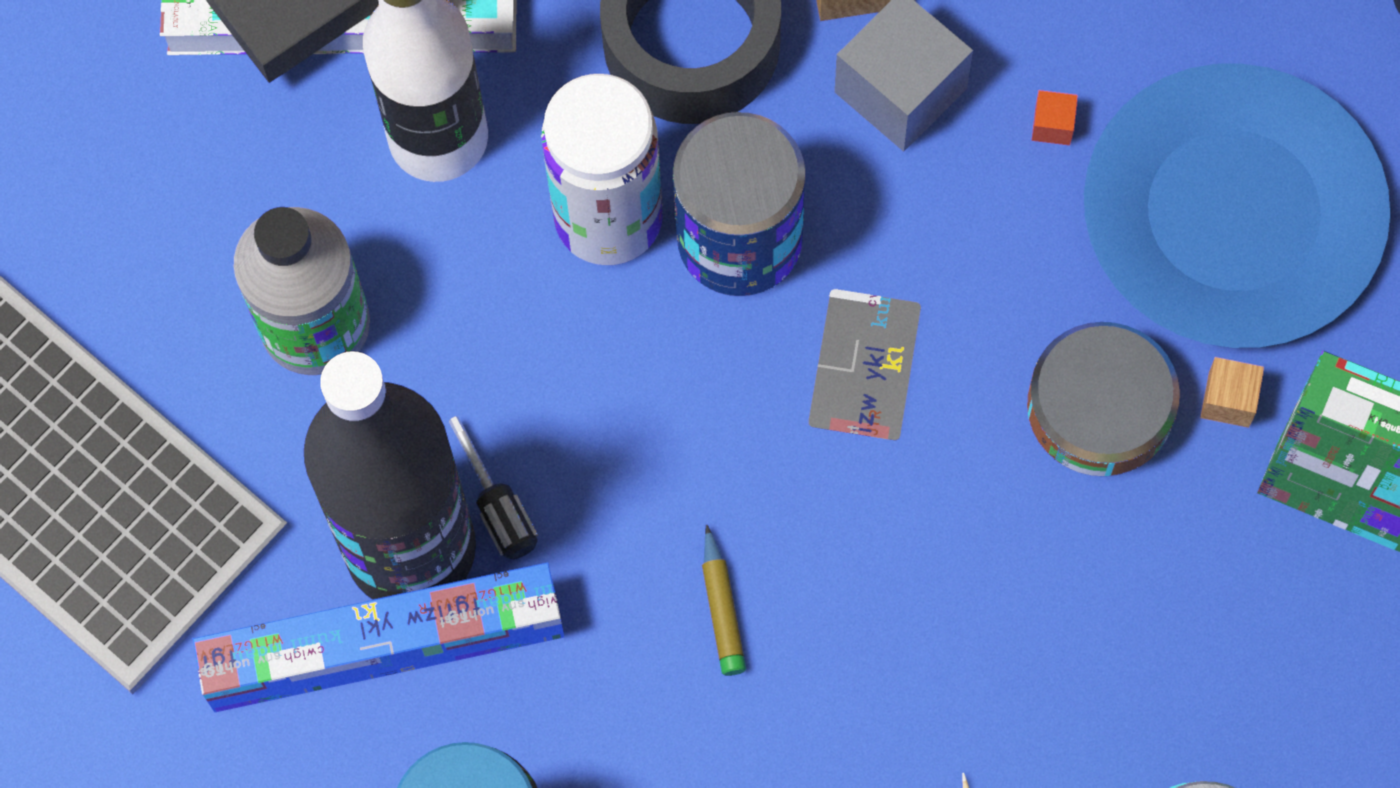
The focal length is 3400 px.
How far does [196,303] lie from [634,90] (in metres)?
0.309

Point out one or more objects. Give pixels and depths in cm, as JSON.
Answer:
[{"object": "cube", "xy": [1232, 392], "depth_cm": 194.7}, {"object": "jar", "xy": [603, 169], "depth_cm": 187.0}]

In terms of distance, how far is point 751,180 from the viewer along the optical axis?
1.904 metres

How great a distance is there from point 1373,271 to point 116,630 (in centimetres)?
75.4

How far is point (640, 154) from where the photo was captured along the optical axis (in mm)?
1875

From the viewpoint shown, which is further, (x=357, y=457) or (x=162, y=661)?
(x=162, y=661)

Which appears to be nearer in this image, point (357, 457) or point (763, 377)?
point (357, 457)

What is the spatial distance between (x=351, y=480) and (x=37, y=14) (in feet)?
1.560

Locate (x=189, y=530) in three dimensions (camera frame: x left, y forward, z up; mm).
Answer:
(291, 1942, -78)

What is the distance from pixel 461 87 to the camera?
1920 millimetres

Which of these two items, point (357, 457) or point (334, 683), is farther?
point (334, 683)

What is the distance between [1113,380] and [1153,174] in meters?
0.145

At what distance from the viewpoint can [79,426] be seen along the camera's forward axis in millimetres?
1963

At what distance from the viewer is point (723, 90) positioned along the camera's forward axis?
199.6 centimetres

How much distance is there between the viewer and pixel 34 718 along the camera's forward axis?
6.322ft

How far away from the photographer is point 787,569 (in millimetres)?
1948

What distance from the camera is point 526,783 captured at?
5.780ft

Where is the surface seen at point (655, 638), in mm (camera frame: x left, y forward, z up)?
(25, 1936, -139)
